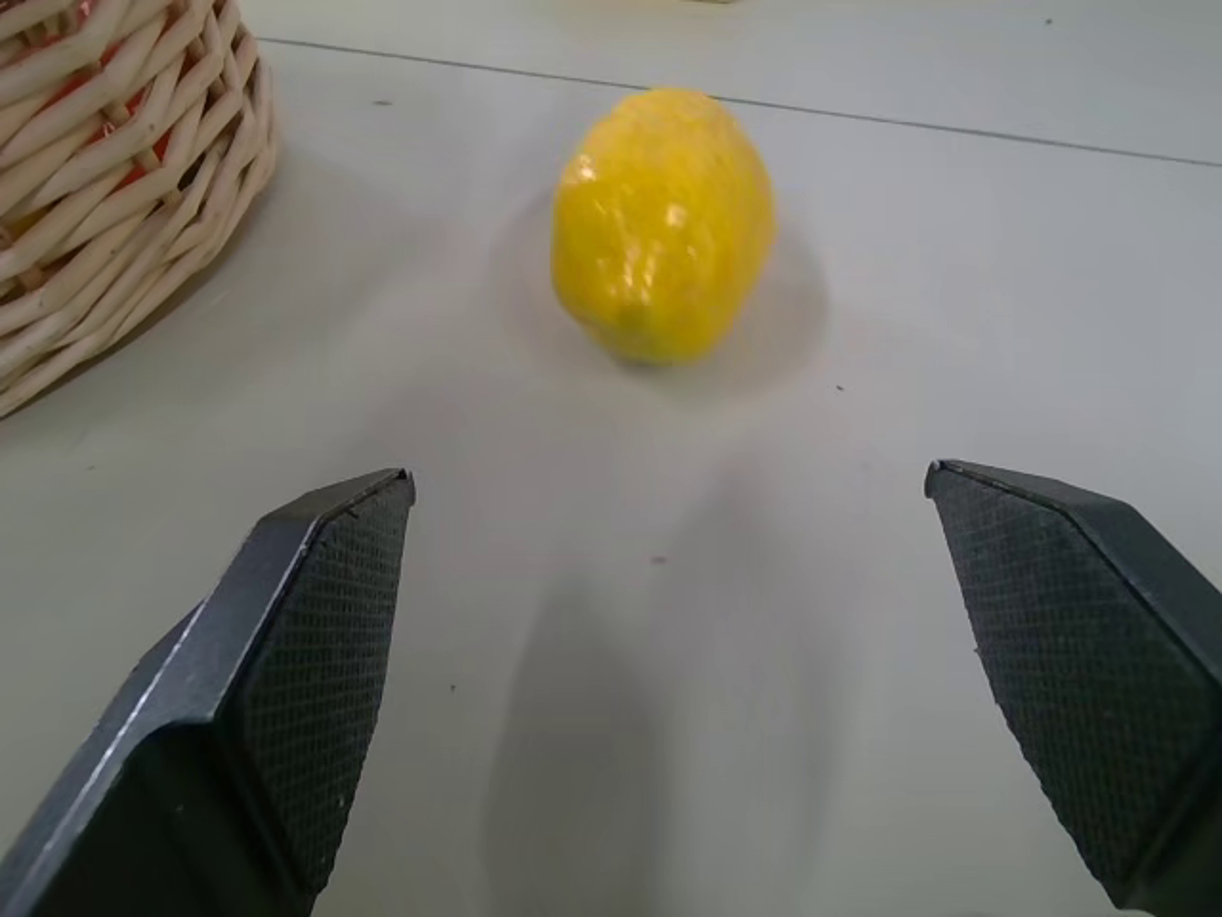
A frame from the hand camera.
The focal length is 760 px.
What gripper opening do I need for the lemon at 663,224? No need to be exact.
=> About 2 inches
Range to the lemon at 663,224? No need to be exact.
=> About 6 inches
